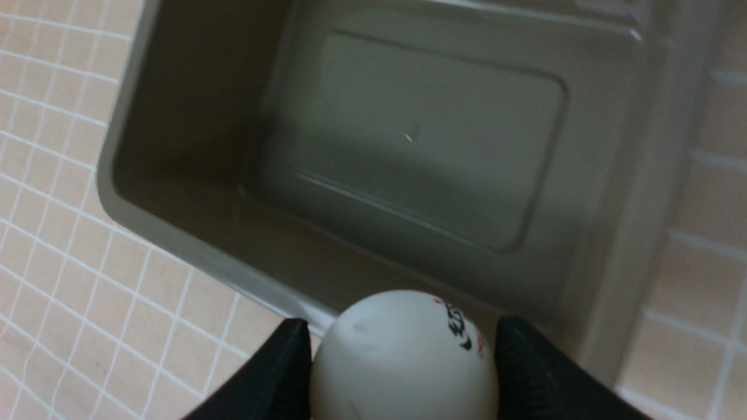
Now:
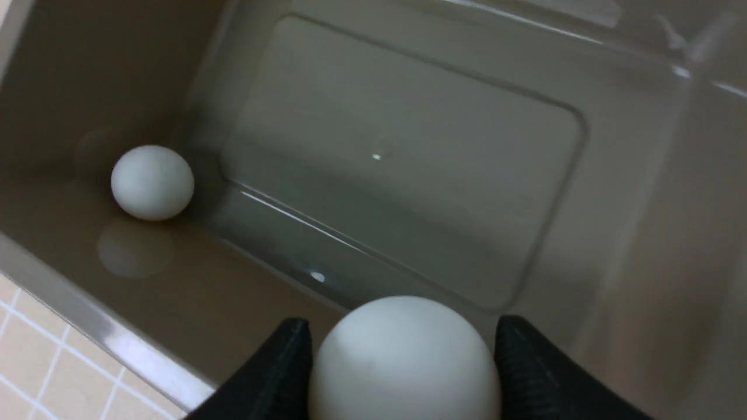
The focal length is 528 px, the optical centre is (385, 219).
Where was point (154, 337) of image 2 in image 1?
[248, 264]
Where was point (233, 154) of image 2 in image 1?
[299, 149]
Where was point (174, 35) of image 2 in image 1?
[251, 61]
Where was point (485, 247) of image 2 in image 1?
[496, 199]
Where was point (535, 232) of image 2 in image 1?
[534, 183]
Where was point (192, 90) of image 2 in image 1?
[265, 103]
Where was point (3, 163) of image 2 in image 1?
[135, 161]
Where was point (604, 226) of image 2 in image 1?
[588, 173]
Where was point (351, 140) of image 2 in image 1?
[388, 128]
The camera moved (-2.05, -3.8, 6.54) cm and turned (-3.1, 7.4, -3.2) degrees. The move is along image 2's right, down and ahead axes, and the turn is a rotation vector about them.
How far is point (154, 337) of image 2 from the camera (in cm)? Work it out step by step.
Same point in image 1: (248, 264)
Lens distortion: small
Corrected for the turn = (248, 264) rotated by (3.1, -7.4, 3.2) degrees = (171, 227)
Shift in y = 227 − 337 = -110 px
Pixels from centre = 227 − 219 = 8 px
Depth = (focal length × move down − pixels from centre × move ahead) ÷ shift = (528 × (-3.8) − 8 × 6.54) ÷ (-110) = (-2006.4 − 52.32) ÷ (-110) = -2058.72 ÷ (-110) = 18.7 cm
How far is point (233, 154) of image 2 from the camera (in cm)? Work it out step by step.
Same point in image 1: (299, 149)
Lens distortion: small
Corrected for the turn = (299, 149) rotated by (3.1, -7.4, 3.2) degrees = (231, 110)
Shift in y = 110 − 154 = -44 px
Pixels from centre = 110 − 219 = -109 px
Depth = (focal length × move down − pixels from centre × move ahead) ÷ shift = (528 × (-3.8) − (-109) × 6.54) ÷ (-44) = (-2006.4 − (-712.86)) ÷ (-44) = -1293.54 ÷ (-44) = 29.4 cm
